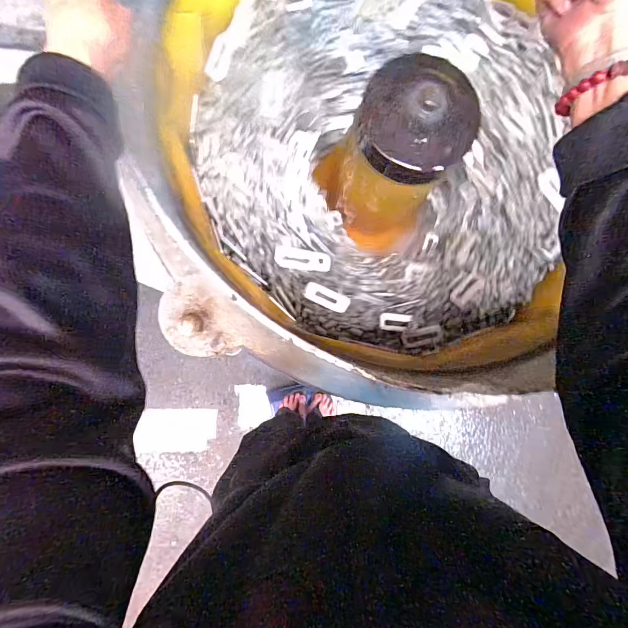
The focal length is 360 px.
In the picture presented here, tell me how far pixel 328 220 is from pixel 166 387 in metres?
1.166

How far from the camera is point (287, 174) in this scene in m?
0.594

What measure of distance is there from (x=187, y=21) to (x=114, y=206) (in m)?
0.374

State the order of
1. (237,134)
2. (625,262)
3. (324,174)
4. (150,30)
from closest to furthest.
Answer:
(625,262) → (150,30) → (237,134) → (324,174)

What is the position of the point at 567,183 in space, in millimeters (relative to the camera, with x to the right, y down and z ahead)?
(214, -110, 302)

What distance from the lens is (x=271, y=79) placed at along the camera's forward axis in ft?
1.777

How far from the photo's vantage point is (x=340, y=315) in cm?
54.4

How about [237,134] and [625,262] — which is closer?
[625,262]

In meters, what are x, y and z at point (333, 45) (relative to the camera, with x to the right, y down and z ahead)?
(0.034, -0.456, 0.605)

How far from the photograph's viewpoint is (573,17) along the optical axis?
0.987 feet

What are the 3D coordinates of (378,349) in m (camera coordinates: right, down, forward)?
(0.090, 0.050, 0.501)

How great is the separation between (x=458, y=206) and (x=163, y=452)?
1.426 meters

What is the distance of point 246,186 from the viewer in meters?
0.535

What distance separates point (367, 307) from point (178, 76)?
41.3cm

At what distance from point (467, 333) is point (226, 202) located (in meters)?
0.428

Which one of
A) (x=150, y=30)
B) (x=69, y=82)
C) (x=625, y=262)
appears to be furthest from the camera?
(x=150, y=30)

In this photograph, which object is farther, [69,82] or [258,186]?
[258,186]

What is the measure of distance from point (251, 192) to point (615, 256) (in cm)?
44.2

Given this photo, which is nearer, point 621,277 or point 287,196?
point 621,277

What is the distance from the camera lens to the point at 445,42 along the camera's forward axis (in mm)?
607

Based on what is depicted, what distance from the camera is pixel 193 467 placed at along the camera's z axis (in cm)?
147.4

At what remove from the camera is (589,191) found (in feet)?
0.932

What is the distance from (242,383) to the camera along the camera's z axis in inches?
59.83
